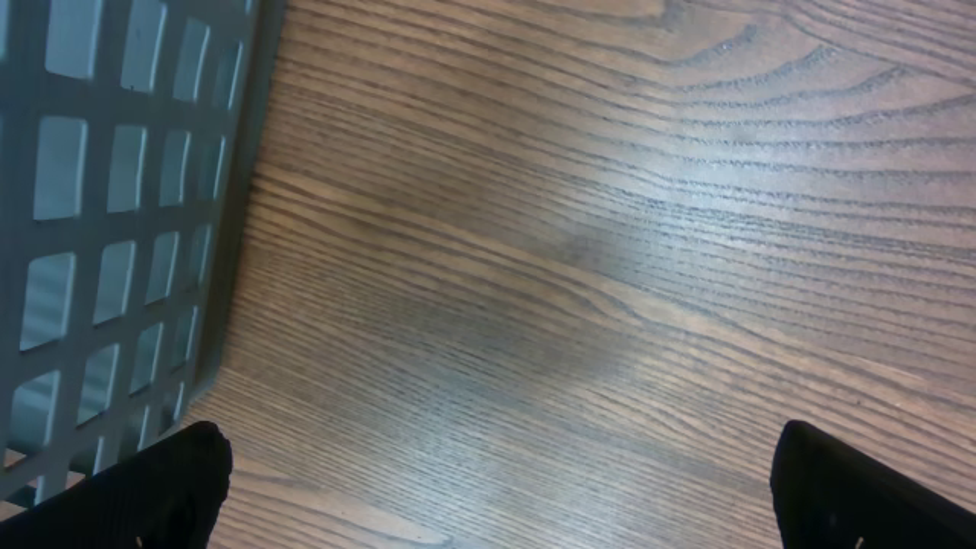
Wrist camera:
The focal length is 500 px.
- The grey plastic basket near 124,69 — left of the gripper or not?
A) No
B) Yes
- B
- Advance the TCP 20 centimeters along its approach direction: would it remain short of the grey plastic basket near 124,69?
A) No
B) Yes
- A
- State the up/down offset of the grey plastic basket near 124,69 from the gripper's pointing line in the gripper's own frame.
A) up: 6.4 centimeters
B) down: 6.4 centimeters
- A
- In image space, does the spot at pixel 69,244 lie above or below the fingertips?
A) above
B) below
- A
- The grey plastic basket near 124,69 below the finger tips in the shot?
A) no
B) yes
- A
